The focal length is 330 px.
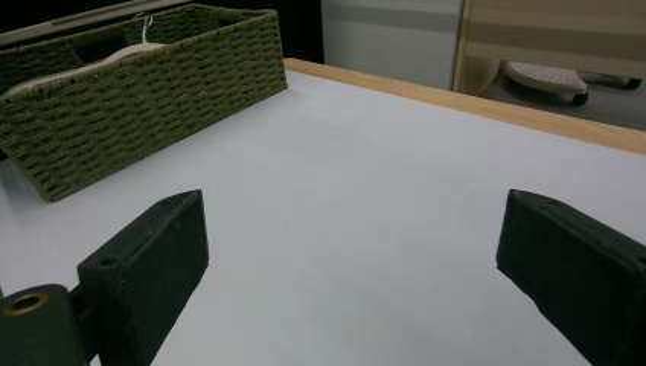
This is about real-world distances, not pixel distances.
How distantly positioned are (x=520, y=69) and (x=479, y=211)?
172.4cm

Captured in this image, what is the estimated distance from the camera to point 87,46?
55.3 centimetres

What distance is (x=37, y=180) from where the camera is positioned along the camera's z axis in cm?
36.1

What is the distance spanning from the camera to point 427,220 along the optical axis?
0.974ft

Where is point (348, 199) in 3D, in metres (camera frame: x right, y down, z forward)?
(0.026, 0.016, 0.331)

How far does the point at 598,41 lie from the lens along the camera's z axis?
3.606 ft

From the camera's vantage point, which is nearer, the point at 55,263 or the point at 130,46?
the point at 55,263

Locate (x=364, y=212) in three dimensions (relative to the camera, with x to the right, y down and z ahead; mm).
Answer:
(40, 28, 313)

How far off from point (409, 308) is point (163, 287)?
19.7 centimetres

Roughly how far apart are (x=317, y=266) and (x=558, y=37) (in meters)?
1.355

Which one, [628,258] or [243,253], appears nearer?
[628,258]

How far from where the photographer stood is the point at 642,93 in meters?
1.573

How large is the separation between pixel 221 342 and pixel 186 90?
336 mm

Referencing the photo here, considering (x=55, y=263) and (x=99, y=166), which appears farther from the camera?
(x=99, y=166)

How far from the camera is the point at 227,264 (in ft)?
0.922

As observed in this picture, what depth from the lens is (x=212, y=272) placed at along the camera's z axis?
276 mm

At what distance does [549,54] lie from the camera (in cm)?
120.5

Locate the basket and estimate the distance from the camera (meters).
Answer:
(137, 84), 0.396 meters
